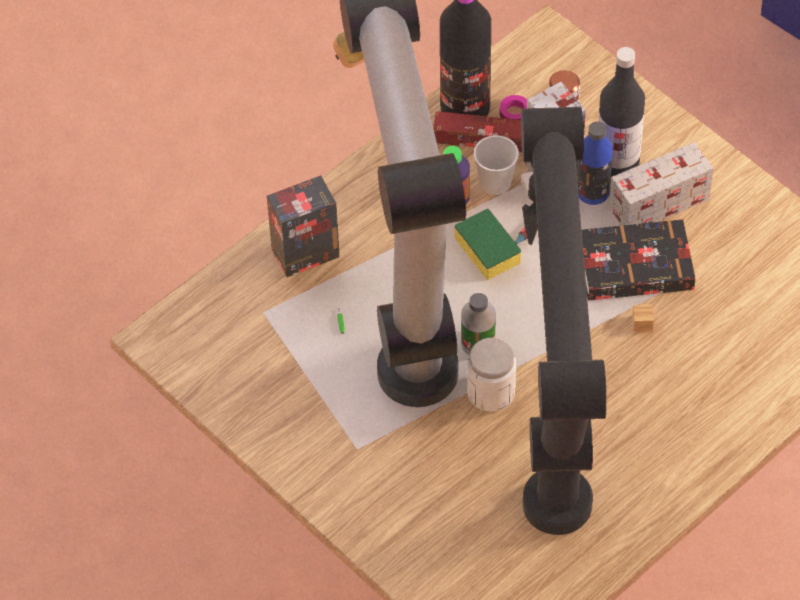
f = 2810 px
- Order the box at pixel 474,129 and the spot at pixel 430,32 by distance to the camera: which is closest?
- The box at pixel 474,129
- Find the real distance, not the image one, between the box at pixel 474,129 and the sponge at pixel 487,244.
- Around 0.25 m
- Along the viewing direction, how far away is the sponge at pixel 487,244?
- Around 4.72 m
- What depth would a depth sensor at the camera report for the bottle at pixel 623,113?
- Around 4.68 m
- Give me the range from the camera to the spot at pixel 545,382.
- Around 3.96 m
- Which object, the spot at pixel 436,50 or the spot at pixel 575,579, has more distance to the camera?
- The spot at pixel 436,50
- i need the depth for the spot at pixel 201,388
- Around 4.62 m
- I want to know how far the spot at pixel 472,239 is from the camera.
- Around 4.73 m
